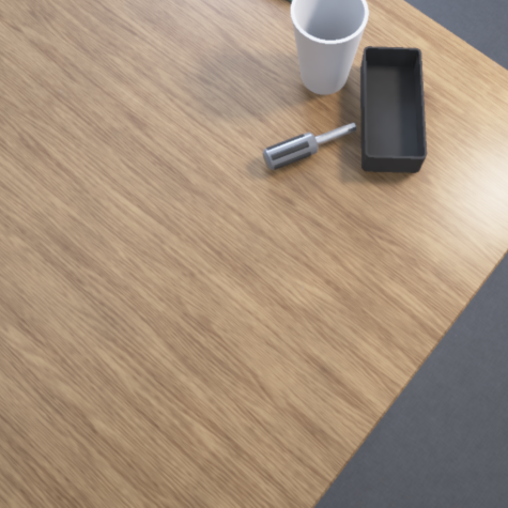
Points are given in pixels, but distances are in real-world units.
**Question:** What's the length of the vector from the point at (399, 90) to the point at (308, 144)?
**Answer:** 0.130 m

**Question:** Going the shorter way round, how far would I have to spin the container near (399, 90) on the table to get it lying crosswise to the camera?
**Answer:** 87°

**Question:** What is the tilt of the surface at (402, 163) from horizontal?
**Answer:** 88°

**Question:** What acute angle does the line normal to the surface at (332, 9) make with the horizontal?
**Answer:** 6°

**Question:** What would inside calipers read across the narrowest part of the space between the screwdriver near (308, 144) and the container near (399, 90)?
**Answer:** 0.006 m

